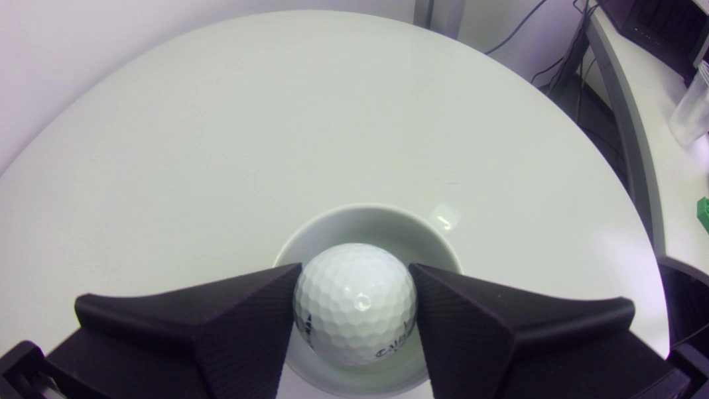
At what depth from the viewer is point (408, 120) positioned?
10.74 inches

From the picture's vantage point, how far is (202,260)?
0.731 feet

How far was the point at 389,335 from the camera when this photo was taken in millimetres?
109

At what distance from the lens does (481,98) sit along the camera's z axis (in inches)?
11.19

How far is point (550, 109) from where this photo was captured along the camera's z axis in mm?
279

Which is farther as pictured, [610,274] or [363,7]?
[363,7]

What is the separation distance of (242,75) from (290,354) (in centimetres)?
30.6

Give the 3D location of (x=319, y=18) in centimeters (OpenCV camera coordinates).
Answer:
(-4.8, -24.3, 35.6)

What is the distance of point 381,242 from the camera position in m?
0.140

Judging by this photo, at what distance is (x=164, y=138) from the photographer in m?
0.280

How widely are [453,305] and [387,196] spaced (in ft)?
0.532

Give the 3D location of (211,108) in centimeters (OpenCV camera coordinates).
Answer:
(-15.5, -9.8, 29.3)

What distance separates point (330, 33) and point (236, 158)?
0.202 m

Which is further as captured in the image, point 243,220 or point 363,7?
point 363,7

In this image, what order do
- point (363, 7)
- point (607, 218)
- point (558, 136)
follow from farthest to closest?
point (363, 7) → point (558, 136) → point (607, 218)

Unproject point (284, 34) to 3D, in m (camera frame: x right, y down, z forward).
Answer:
(-0.091, -0.213, 0.343)

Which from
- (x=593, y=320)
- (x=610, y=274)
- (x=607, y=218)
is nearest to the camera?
(x=593, y=320)

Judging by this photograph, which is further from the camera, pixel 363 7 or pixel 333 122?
pixel 363 7

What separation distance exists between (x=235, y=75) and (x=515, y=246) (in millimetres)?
337

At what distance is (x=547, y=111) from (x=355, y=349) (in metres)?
0.314

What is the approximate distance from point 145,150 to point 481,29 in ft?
2.742

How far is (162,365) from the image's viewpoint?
0.046 m

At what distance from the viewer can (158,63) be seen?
34.5cm
